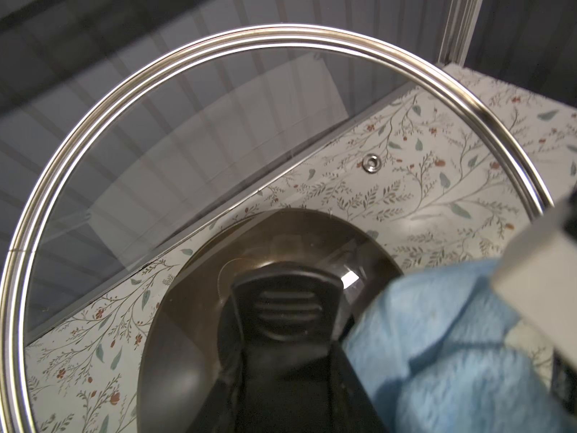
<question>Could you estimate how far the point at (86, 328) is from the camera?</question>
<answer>Maybe 425 millimeters.</answer>
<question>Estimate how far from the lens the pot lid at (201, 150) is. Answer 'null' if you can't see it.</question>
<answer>About 416 millimeters.</answer>
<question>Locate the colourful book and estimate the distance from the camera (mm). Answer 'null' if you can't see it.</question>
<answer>null</answer>
